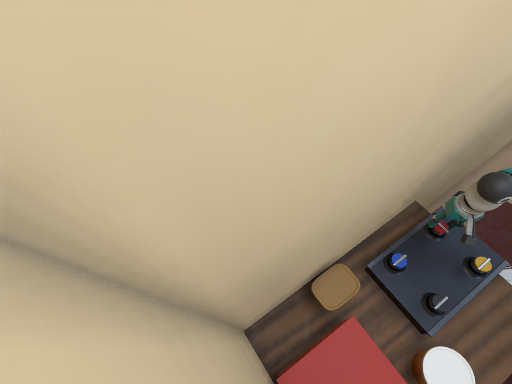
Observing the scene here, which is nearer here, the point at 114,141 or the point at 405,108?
the point at 114,141

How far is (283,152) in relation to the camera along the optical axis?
0.546 feet

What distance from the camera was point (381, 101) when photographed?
0.639 ft

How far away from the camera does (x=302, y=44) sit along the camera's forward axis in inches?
4.36

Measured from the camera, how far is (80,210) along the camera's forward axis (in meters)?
0.107

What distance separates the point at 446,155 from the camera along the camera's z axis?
0.590m

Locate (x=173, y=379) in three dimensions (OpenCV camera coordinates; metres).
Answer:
(-0.048, 0.110, 0.161)

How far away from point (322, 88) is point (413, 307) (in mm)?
836

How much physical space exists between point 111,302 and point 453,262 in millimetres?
959

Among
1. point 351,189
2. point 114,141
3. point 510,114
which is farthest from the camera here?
point 510,114

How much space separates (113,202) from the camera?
0.114m

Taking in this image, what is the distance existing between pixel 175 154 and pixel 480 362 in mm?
998

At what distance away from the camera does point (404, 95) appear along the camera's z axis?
0.211 metres

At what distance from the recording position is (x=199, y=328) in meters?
0.300

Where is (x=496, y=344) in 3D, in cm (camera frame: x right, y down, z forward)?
(65.5, 41.5, 74.5)

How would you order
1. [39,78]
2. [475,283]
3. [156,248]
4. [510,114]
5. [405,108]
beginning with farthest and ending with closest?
[475,283], [510,114], [405,108], [156,248], [39,78]

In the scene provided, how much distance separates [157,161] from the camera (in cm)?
11.1

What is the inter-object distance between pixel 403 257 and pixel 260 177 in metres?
0.776

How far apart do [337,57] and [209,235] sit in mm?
133

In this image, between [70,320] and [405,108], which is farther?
[405,108]

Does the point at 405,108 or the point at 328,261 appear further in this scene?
the point at 328,261

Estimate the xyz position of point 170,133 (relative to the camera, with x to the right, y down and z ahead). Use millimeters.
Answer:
(-33, -22, 105)

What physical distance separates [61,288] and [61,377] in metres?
0.037
